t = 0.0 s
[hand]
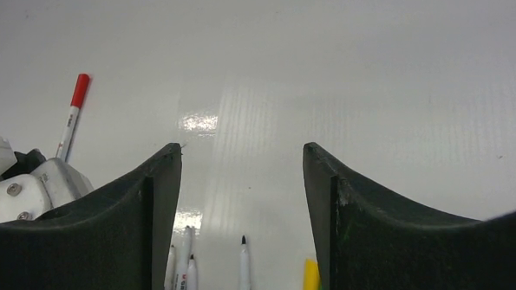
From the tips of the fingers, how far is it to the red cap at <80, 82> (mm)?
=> 322
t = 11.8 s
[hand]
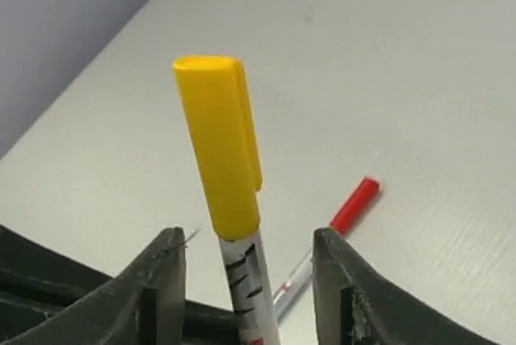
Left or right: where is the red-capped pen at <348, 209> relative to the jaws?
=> right
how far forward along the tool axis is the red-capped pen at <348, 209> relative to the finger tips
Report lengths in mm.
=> 142
